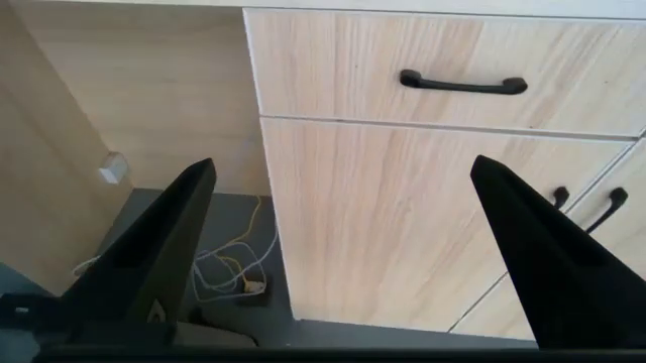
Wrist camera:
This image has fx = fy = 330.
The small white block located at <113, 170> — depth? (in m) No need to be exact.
approximately 1.27 m
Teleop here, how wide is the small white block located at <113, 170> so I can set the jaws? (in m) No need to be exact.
approximately 0.10 m
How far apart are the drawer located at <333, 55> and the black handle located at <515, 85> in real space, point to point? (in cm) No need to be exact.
approximately 20 cm
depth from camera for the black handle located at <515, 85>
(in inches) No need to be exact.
approximately 14 in
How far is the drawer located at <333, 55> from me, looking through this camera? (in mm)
approximately 335 mm
